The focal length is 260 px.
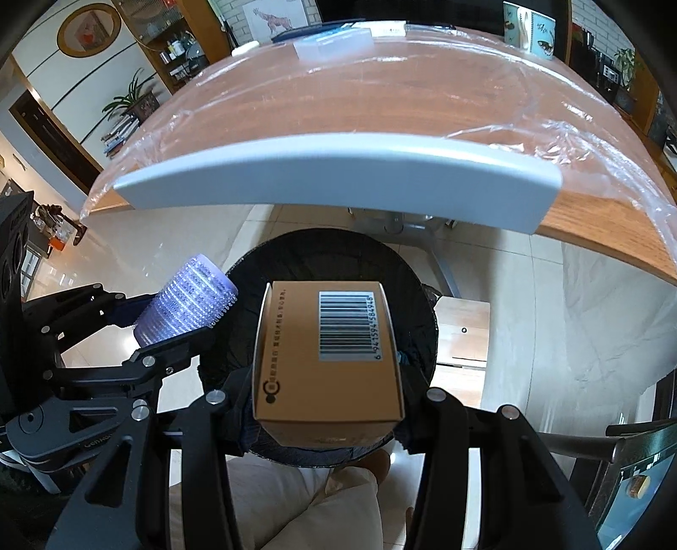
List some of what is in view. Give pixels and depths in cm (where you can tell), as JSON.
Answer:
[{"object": "small clear box", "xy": [334, 44]}, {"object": "black-lined bin", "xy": [330, 250], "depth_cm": 27.8}, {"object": "mug", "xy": [528, 31]}, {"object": "cardboard box", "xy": [328, 351], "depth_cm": 8.2}, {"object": "table", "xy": [381, 93], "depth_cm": 13.8}, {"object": "hair roller", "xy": [185, 300], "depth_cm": 13.6}]

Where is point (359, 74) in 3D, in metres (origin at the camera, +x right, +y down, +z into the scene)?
(0.027, -0.172, 0.160)

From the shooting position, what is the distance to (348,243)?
264 mm

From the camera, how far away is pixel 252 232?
1.199 metres

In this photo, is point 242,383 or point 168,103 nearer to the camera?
point 242,383

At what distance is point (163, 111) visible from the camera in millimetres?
282

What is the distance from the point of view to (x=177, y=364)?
11.9 centimetres

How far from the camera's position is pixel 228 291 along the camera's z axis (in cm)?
15.0

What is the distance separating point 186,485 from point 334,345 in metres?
0.062

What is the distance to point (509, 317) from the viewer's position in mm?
765

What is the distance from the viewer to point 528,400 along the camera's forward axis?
630 millimetres

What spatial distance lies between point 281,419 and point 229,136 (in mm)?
182

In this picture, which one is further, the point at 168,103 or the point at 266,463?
the point at 266,463

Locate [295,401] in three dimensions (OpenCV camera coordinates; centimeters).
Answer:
(-0.9, 3.4, 7.0)

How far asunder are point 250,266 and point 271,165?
0.189 m

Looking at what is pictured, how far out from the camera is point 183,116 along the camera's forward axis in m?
0.224

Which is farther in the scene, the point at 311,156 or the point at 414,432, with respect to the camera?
the point at 311,156

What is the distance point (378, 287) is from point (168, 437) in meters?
0.093
